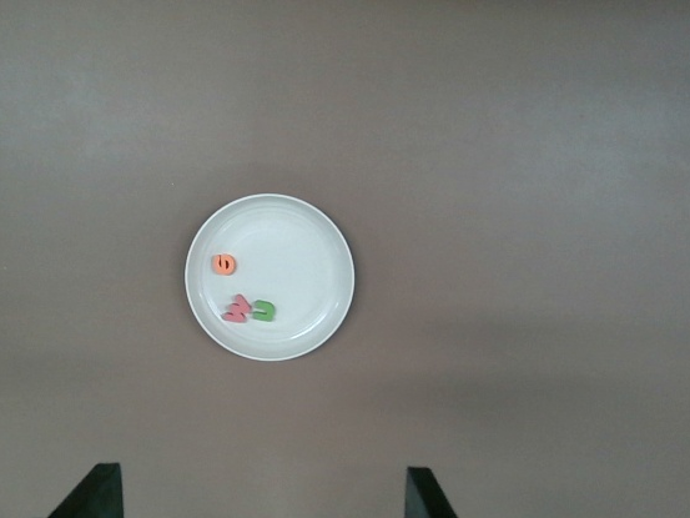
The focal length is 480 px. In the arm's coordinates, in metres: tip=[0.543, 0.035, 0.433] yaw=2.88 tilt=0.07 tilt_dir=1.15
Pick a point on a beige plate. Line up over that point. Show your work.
Beige plate: at (310, 239)
Going straight down, the gripper lands at: (291, 284)
Error right in the image ≈ 0.024 m
Error up in the image ≈ 0.055 m
Image right, in the arm's axes = (cos(yaw), sin(yaw)) = (cos(2.88), sin(2.88)) = (-0.966, 0.259)
Image up, in the arm's axes = (-sin(yaw), cos(yaw)) = (-0.259, -0.966)
Move = error right * image right + error up * image up = 0.024 * (-0.966, 0.259) + 0.055 * (-0.259, -0.966) = (-0.037, -0.047) m
Target = tip + move = (0.543, 0.035) + (-0.037, -0.047) = (0.506, -0.012) m
Distance to move = sqrt((-0.037)^2 + (-0.047)^2) = 0.060 m
Lined up before moving (within 0.02 m)? 0.060 >= 0.02, so no
